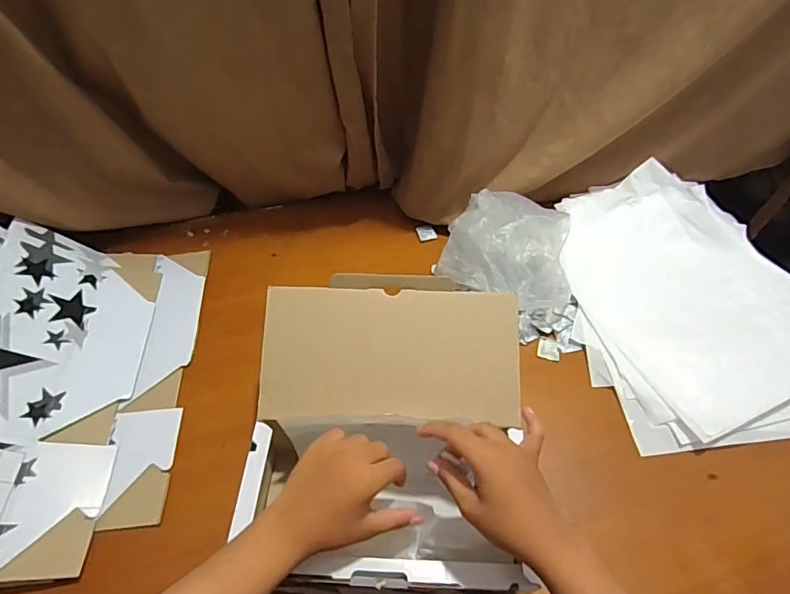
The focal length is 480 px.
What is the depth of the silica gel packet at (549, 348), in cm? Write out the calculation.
Endpoints: (548, 337), (548, 361)
Physical size ≈ 3.4 cm
Size in the image = 361 − 337 = 24 px
Depth = focal length × physical size ÷ size in the image = 480 × 3.4 ÷ 24 = 68.0 cm
